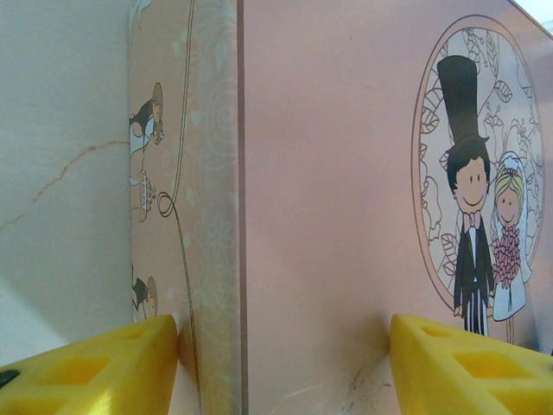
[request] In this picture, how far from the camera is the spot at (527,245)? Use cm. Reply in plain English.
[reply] Seen from the camera, the spot at (527,245) lies at a depth of 15.8 cm.
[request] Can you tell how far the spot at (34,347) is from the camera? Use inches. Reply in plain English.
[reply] The distance from the camera to the spot at (34,347) is 4.5 in.
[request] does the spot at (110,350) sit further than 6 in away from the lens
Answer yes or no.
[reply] No.
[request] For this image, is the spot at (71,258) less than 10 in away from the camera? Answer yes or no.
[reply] Yes.
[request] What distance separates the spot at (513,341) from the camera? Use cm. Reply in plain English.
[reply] The camera sees the spot at (513,341) at a depth of 14.8 cm.
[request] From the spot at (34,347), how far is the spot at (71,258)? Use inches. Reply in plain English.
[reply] The direct distance between the spot at (34,347) and the spot at (71,258) works out to 1.2 in.
